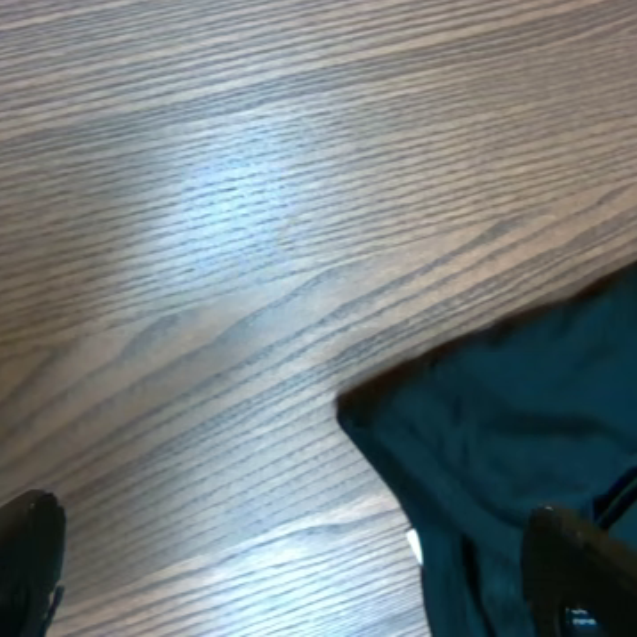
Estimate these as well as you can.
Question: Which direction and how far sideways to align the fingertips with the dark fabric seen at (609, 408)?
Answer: 16.9 cm right.

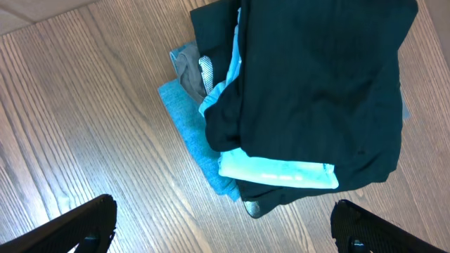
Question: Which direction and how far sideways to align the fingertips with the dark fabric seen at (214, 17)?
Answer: 1.3 cm left.

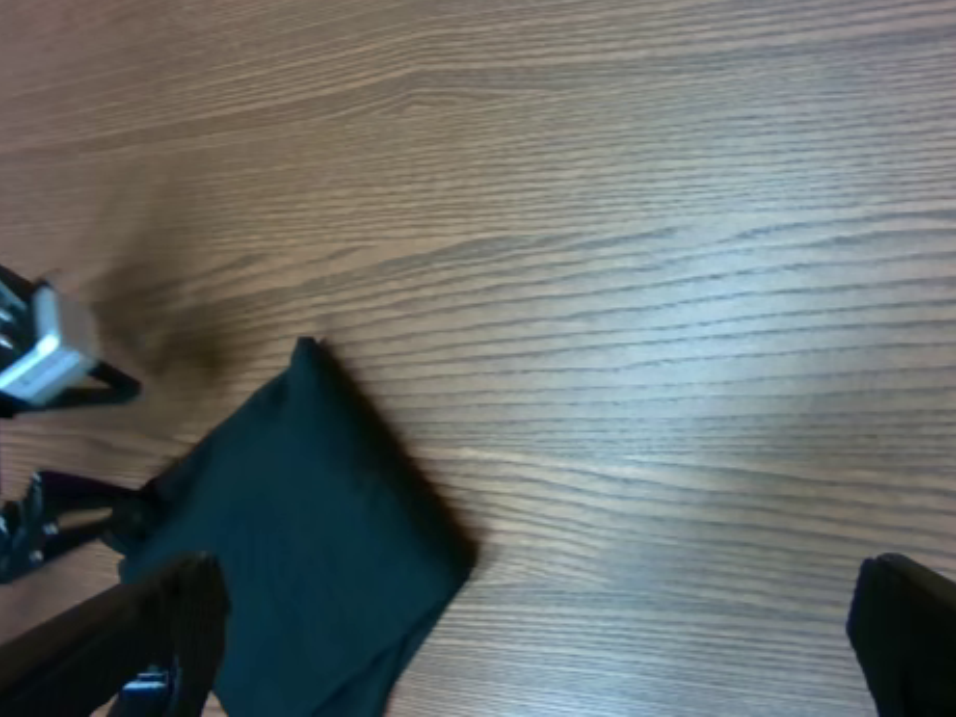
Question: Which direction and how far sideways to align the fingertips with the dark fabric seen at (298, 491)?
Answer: 14.2 cm left.

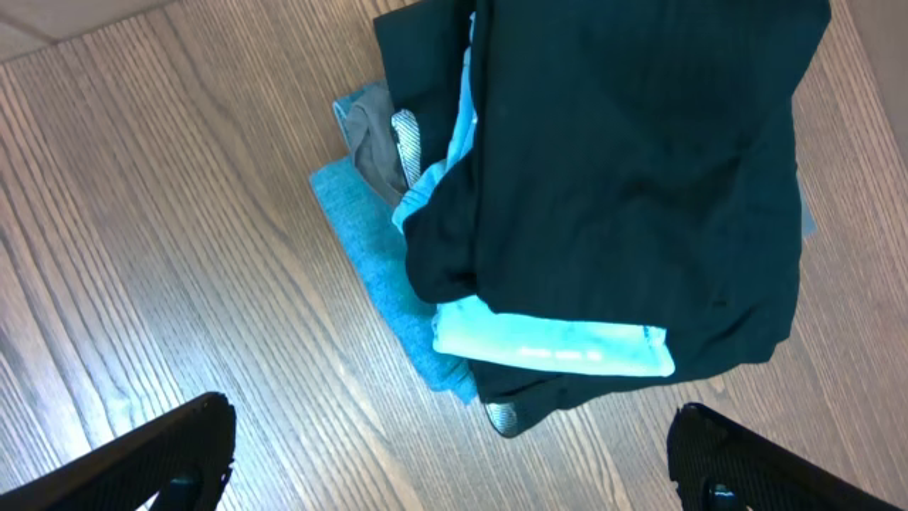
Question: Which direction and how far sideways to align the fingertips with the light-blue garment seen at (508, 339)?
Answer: 3.2 cm right.

